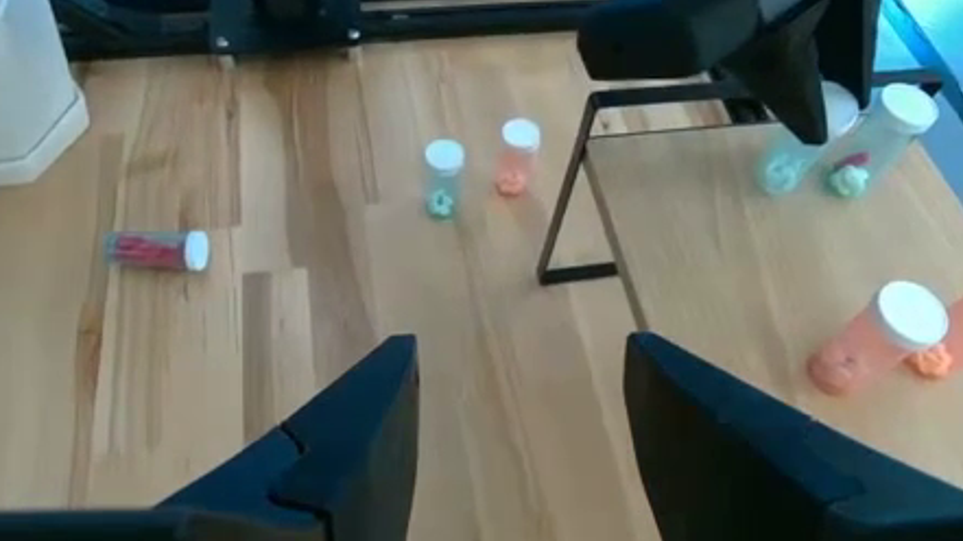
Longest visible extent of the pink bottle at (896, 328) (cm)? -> 6.4
